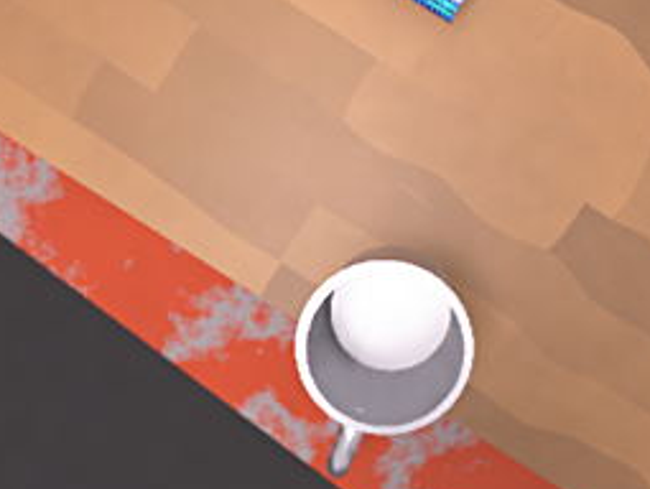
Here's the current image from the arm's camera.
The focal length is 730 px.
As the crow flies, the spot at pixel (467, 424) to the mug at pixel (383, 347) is 6.2 centimetres.
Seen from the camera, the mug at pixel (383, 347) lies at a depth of 37.6 centimetres.
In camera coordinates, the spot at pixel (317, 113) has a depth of 37.8 centimetres.
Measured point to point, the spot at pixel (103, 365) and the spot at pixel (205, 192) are 93.4 centimetres apart.
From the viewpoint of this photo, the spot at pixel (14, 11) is 39.1 centimetres away.
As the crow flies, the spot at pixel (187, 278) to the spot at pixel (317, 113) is 10.7 centimetres.
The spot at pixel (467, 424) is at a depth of 37.8 centimetres.
